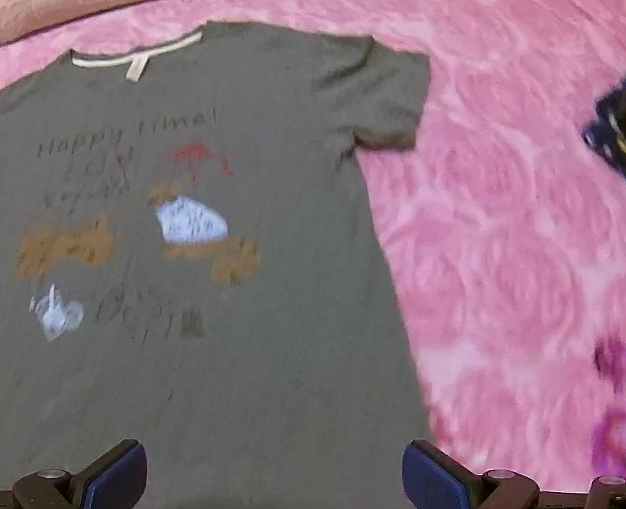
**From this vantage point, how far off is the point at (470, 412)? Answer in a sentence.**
In camera coordinates, the point at (470, 412) has a depth of 15.7 in.

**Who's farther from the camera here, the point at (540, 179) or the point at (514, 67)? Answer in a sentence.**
Of the point at (540, 179) and the point at (514, 67), the one farther from the camera is the point at (514, 67).

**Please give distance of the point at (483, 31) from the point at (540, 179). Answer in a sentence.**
Measured in 3D, the distance from the point at (483, 31) to the point at (540, 179) is 10.3 in.

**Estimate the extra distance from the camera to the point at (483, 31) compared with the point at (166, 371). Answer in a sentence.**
Along the optical axis, the point at (483, 31) lies beyond the point at (166, 371) by 9.1 in.

